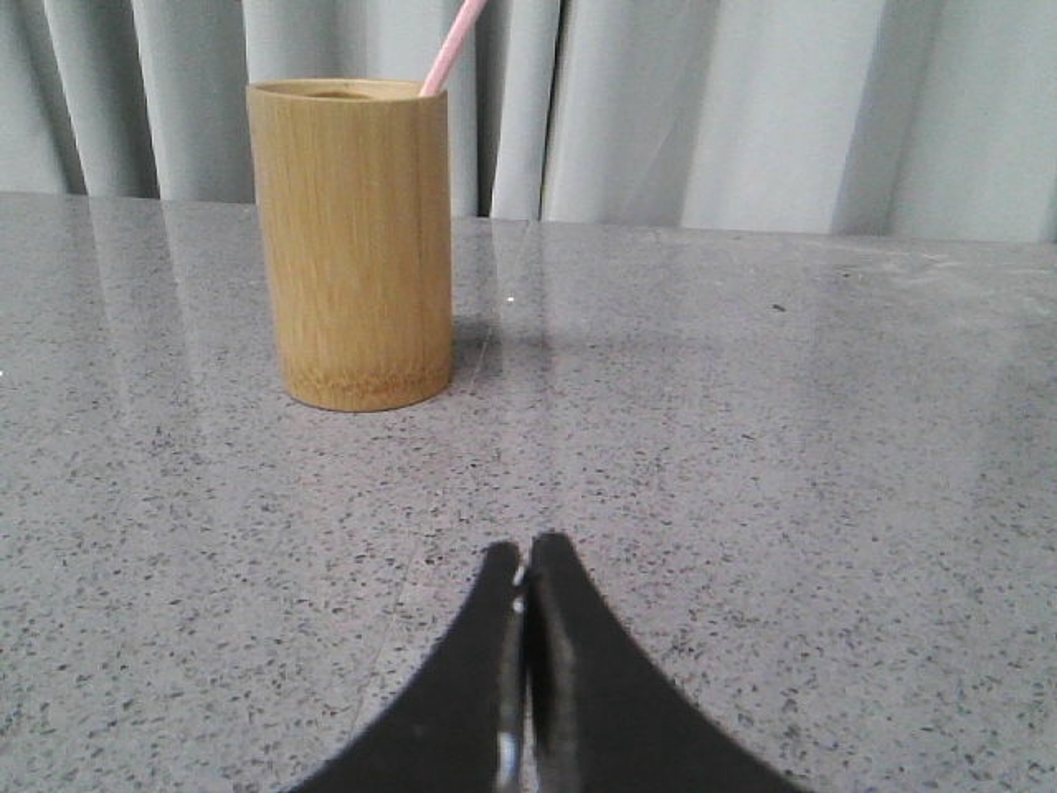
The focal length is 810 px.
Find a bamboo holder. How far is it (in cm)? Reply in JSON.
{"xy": [350, 240], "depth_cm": 31.7}
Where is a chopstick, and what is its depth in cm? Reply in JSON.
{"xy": [458, 43], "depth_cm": 31.9}
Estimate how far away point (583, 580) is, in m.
0.098
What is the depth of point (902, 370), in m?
0.411
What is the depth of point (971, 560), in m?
0.269
